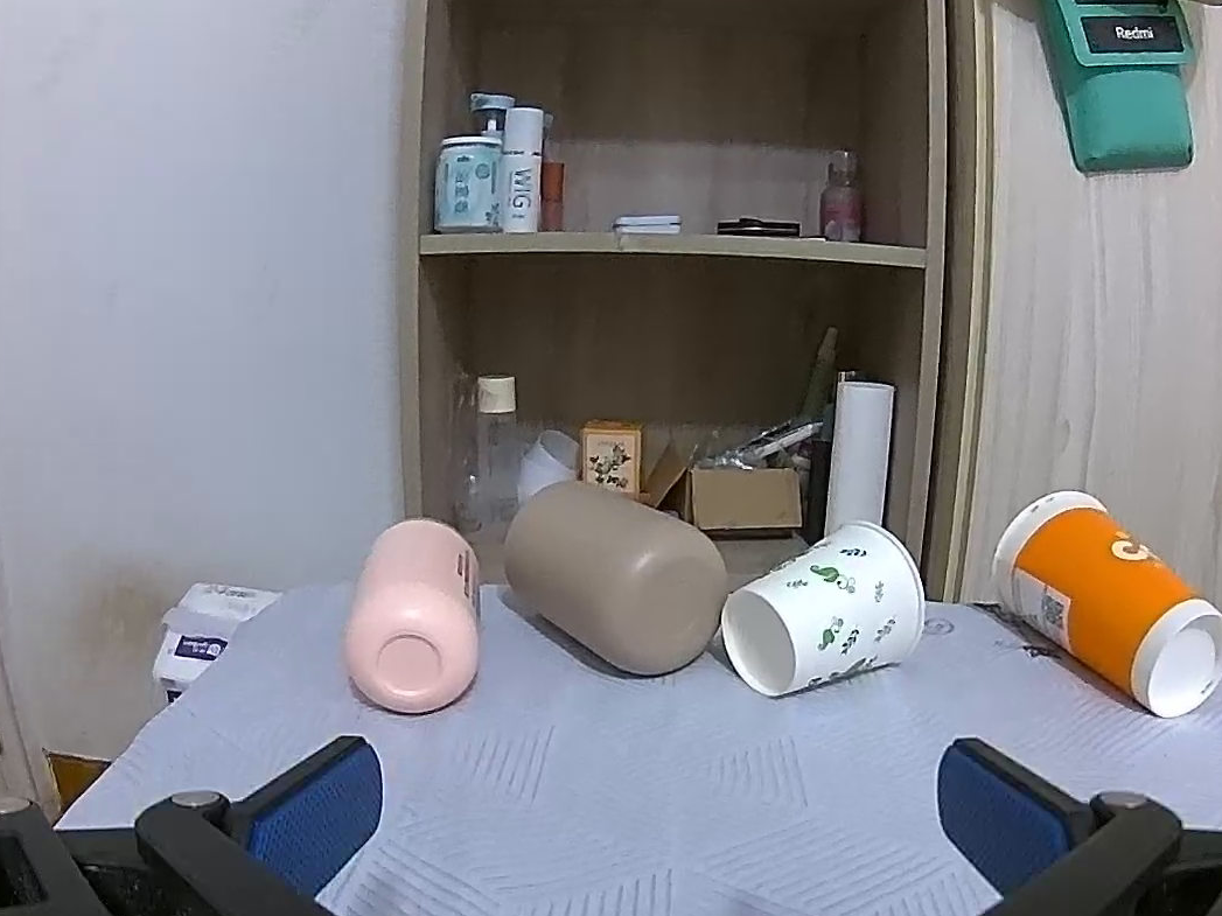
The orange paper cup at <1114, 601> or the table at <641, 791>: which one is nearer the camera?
table
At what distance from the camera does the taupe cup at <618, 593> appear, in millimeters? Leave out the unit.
384
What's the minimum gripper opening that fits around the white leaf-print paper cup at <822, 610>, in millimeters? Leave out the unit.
62
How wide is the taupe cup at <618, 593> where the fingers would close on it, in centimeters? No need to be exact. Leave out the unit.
7
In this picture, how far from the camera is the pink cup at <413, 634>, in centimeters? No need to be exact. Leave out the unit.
35
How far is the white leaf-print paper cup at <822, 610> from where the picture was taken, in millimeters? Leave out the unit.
380
